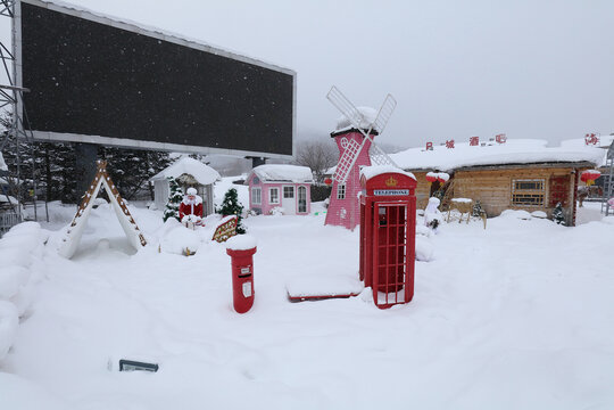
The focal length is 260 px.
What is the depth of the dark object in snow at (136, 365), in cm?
255.5
